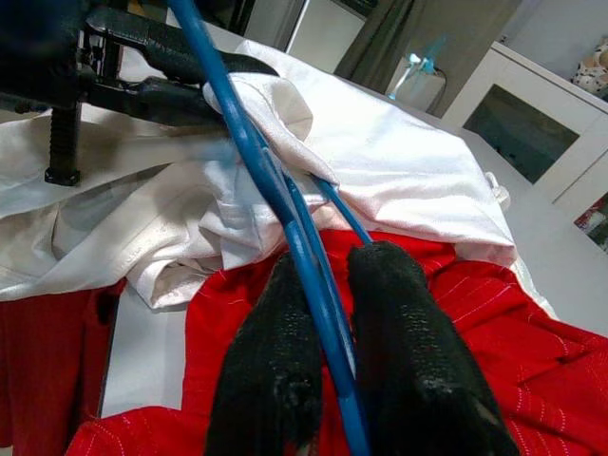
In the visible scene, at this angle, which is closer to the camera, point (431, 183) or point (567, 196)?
point (431, 183)

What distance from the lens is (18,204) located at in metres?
0.177

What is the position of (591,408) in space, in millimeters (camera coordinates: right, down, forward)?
(108, 69, 142)

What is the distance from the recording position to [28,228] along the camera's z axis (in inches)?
7.99

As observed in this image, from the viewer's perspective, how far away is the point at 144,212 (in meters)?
0.200

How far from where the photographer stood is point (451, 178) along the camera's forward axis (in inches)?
9.71

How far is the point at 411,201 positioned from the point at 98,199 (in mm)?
178

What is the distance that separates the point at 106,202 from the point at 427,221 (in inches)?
7.13

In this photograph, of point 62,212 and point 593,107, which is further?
point 593,107

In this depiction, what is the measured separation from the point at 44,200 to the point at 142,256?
0.051 meters

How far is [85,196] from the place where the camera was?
20.6cm

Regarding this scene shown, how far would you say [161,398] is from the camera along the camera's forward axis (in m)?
0.186

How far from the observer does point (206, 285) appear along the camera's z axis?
0.690 ft

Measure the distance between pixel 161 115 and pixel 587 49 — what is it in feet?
4.420

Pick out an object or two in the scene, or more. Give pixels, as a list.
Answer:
- hanger (248,152)

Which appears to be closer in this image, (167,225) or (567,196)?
(167,225)

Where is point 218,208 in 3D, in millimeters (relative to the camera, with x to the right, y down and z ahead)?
(-42, -8, 192)

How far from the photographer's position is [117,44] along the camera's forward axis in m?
0.144
